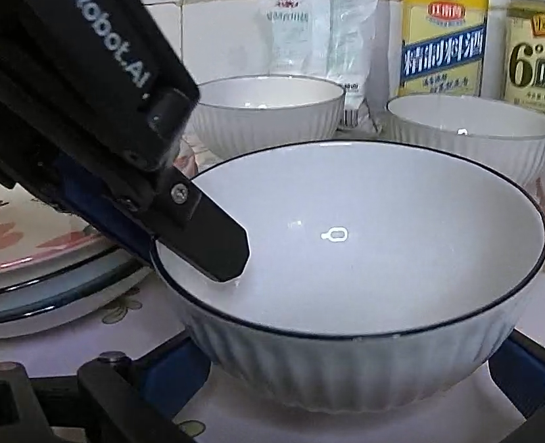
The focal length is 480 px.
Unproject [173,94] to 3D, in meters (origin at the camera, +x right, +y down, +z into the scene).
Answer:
(-0.020, -0.025, 0.093)

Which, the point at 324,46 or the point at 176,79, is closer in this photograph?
the point at 176,79

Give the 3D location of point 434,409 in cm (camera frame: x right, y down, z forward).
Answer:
(5.6, 6.8, 16.0)

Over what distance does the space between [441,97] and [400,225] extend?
226 mm

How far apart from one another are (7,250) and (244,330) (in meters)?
0.19

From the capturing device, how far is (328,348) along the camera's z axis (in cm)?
8.8

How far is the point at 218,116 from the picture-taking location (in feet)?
1.05

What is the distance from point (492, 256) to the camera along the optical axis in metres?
0.14

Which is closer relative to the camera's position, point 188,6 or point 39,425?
point 39,425

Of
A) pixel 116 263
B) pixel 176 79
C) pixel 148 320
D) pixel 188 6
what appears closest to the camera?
pixel 176 79

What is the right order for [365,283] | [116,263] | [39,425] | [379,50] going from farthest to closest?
[379,50] > [116,263] > [365,283] > [39,425]

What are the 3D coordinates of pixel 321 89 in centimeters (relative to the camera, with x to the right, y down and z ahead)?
(3.9, -10.8, 39.2)

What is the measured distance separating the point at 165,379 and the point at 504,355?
0.09 metres

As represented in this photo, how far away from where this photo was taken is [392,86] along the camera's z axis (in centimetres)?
45.4

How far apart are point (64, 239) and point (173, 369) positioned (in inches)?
5.65

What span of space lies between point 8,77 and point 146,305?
0.513ft

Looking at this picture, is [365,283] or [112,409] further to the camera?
[365,283]

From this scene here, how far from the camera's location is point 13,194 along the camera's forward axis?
0.29 meters

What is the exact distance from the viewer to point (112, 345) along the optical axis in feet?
0.66

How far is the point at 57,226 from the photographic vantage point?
247 millimetres

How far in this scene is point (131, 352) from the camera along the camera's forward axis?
0.646ft

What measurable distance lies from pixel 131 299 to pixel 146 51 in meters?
0.17

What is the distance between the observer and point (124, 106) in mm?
84
